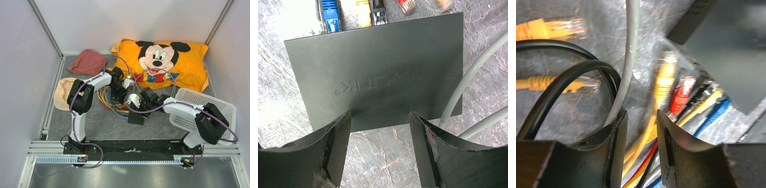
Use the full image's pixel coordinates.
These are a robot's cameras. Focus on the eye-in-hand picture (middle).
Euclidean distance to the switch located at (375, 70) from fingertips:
4.3cm
